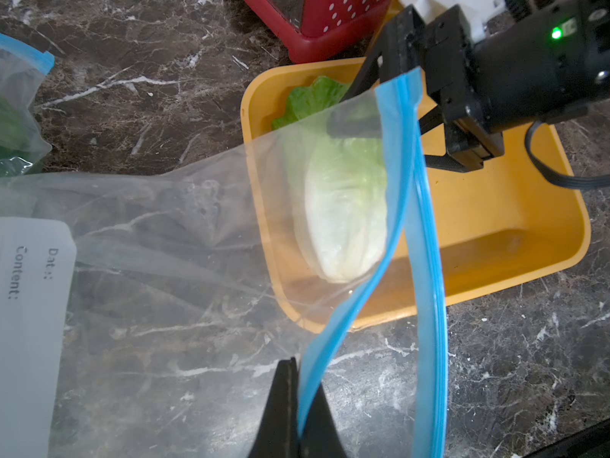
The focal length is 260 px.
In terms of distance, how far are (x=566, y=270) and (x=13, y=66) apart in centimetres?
65.0

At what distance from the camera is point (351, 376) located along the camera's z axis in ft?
0.93

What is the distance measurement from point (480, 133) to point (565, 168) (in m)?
0.24

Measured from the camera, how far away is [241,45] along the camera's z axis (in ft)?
1.11

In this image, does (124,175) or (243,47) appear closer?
(124,175)

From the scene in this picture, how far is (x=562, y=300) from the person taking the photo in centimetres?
35.1

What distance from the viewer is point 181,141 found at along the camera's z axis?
0.985 ft

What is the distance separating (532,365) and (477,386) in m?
0.08

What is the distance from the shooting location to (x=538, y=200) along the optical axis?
0.34 m

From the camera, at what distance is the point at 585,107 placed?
0.15 meters

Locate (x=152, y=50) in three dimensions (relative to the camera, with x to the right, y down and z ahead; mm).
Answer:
(-193, -212, 316)

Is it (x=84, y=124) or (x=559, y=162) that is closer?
(x=84, y=124)

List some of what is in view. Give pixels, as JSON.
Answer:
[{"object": "cabbage", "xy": [343, 214]}]

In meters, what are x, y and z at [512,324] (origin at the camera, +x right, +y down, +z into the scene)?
(0.260, 0.112, 0.332)

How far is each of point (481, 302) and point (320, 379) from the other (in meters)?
0.33

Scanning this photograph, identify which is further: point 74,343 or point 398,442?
point 398,442

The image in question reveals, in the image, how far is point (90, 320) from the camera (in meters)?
0.25

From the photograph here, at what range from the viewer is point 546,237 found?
1.070ft
